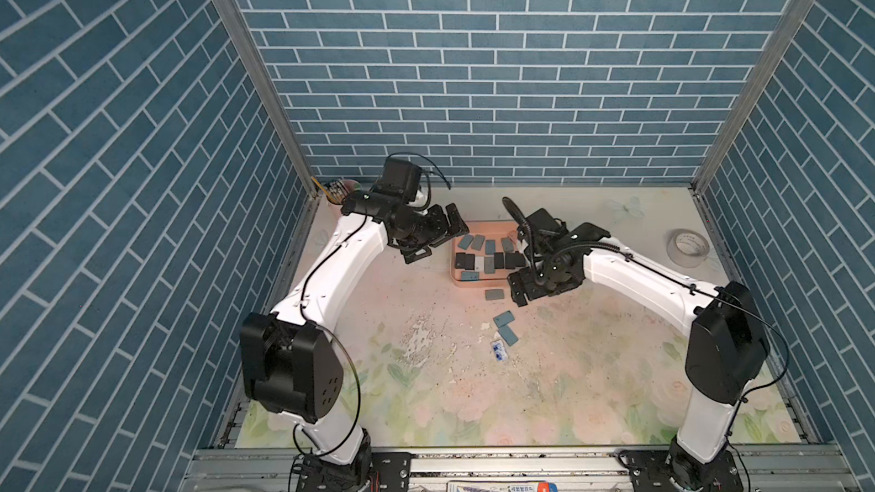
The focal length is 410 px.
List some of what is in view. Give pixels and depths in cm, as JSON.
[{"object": "blue eraser with print", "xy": [502, 319], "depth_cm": 95.5}, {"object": "tape roll", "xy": [689, 242], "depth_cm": 110.6}]
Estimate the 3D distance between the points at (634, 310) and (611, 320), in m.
0.066
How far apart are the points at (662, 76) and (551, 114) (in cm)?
28.2
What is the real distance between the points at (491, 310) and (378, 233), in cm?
47.9
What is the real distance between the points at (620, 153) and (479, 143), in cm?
41.1
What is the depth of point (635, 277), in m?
0.558
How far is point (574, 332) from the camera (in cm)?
94.3
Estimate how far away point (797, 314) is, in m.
0.885
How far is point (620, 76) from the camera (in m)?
1.000
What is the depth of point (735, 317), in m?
0.523
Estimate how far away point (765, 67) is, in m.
0.954
